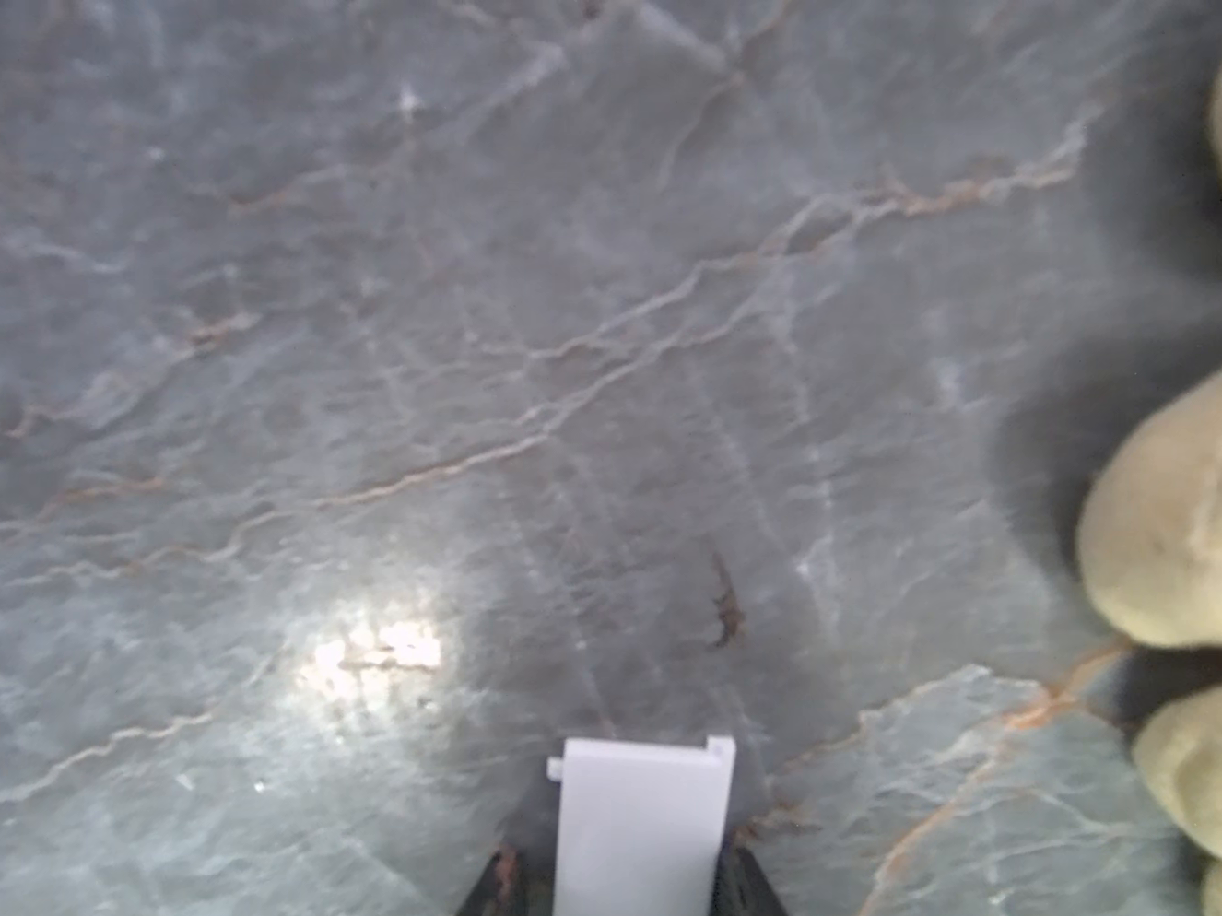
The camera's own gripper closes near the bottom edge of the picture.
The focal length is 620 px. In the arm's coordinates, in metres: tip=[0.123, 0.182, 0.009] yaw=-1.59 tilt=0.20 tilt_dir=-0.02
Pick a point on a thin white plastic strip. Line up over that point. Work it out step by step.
Thin white plastic strip: pixel (637, 890)
Spot straight below the gripper: (619, 891)
Error right in the image ≈ 0.003 m
Error up in the image ≈ 0.001 m
Image right, in the arm's axes = (cos(yaw), sin(yaw)) = (cos(-1.59), sin(-1.59)) = (-0.019, -1.000)
Image up, in the arm's axes = (-sin(yaw), cos(yaw)) = (1.000, -0.019)
Move = error right * image right + error up * image up = 0.003 * (-0.019, -1.000) + 0.001 * (1.000, -0.019) = (0.001, -0.003) m
New position = tip + move = (0.123, 0.182) + (0.001, -0.003) = (0.124, 0.179) m
Distance to move = sqrt(0.001^2 + (-0.003)^2) = 0.003 m
Already lined up (within 0.02 m)? 0.003 < 0.02, so yes
